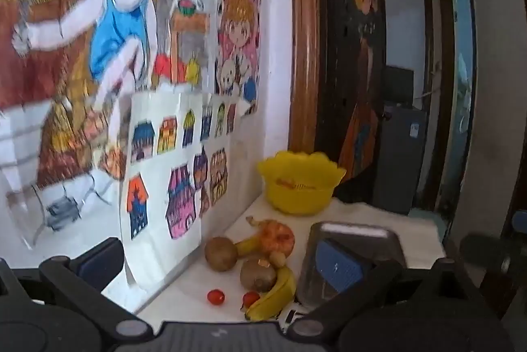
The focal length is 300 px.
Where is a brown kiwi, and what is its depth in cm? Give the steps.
Pixel: (220, 251)
Endpoints: (214, 237), (227, 270)
Apparent span = √((227 − 214)² + (270 − 237)²) = 35 px
True span ≈ 6.2 cm
Distance from the camera = focal length × true span / apparent span = 300 × 6.2 / 35 = 53.1 cm
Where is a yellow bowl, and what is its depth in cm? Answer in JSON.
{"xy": [304, 192], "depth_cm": 66.4}
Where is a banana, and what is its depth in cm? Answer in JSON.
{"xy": [272, 302], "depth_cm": 39.7}
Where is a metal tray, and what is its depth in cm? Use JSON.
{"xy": [376, 244], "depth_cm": 57.8}
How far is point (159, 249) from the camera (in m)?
0.417
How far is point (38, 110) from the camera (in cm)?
22.1
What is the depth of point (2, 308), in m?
0.053
